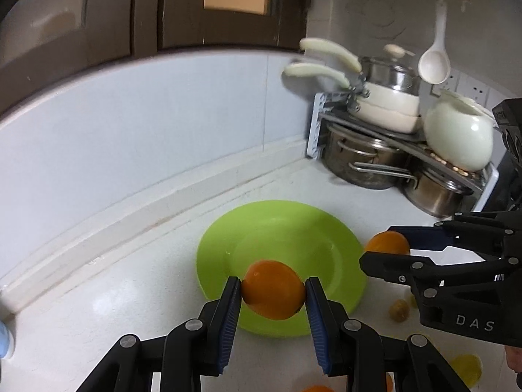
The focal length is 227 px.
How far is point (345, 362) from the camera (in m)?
0.060
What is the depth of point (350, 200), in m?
0.413
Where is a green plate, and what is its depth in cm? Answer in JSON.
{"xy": [217, 247], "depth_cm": 28.6}
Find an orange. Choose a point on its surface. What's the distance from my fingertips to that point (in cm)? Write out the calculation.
Where the fingertips would meet: at (272, 284), depth ≈ 13.1 cm
Orange: at (274, 289), depth ≈ 10.4 cm
Ahead = object depth - fingertip depth = 10.4 - 13.1 = -2.7 cm
Right of the fingertips ≈ 0.1 cm
Down from the fingertips ≈ -0.4 cm
Straight-line distance = sqrt(ahead^2 + right^2 + down^2) = sqrt((-2.7)^2 + 0.1^2 + (-0.4)^2) = 2.7 cm
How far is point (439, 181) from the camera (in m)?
0.353
